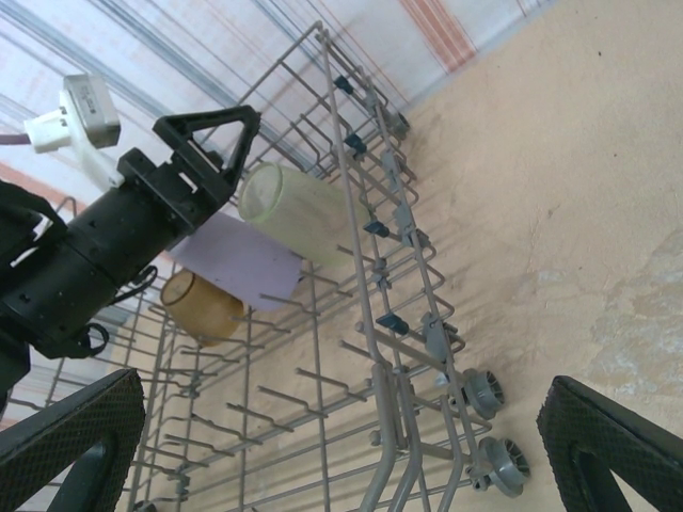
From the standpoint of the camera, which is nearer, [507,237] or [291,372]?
[507,237]

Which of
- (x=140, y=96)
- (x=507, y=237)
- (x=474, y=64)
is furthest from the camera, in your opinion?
(x=140, y=96)

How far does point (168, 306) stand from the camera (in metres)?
0.470

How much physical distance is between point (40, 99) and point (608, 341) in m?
0.705

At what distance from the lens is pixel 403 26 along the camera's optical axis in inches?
19.98

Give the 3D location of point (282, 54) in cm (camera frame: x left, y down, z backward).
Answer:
(7.2, -25.2, -53.1)

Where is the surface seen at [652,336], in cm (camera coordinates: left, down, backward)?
(-19.4, 5.1, -25.8)

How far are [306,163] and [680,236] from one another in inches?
19.50

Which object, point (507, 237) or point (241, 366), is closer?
point (507, 237)

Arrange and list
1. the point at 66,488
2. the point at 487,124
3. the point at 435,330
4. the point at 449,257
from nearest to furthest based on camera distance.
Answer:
1. the point at 66,488
2. the point at 435,330
3. the point at 449,257
4. the point at 487,124

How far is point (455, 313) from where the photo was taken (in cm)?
36.2

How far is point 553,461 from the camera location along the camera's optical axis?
0.293ft

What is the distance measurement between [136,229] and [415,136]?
0.348 metres

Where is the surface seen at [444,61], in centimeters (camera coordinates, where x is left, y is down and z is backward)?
(-13.6, -24.8, -54.0)

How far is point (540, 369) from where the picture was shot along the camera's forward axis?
0.294m

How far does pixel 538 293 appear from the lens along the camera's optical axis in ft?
1.048

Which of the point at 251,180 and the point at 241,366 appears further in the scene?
the point at 241,366

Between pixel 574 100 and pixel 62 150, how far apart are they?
0.680 meters

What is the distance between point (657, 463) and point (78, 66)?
66.3cm

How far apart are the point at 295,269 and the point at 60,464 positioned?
1.277ft

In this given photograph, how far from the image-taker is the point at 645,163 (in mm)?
308

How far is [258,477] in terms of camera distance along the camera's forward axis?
433 millimetres

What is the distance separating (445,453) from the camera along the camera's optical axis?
20.7cm
